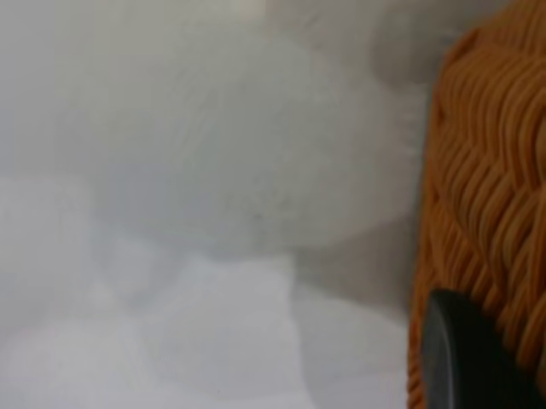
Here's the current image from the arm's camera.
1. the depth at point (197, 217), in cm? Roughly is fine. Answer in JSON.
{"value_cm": 17}
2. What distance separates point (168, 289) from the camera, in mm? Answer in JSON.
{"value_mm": 177}
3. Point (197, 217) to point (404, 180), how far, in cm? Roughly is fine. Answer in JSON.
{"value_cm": 7}
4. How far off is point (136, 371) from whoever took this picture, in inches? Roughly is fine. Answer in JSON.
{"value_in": 7}
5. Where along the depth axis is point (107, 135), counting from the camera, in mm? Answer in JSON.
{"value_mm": 149}
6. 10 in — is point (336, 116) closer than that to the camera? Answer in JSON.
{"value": true}
